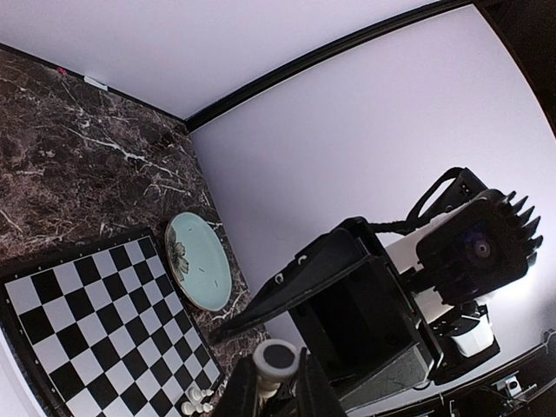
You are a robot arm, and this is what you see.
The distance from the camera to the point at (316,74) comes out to 760 mm.
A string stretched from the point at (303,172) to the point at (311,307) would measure 620 mm.
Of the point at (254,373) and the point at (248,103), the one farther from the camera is the point at (248,103).
